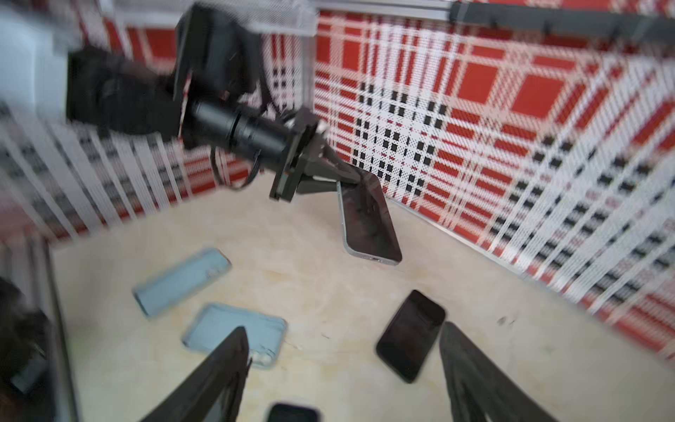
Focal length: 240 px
Point (105, 114) sits 8 in from the camera.
The light blue case at (219, 321) sits 16 in from the camera.
The camera sees the table at (328, 277) at a depth of 19 in.
Point (556, 235) has a depth from the camera of 21 in.
Point (556, 235) and the black phone at (368, 219) sit about 21 in from each other.
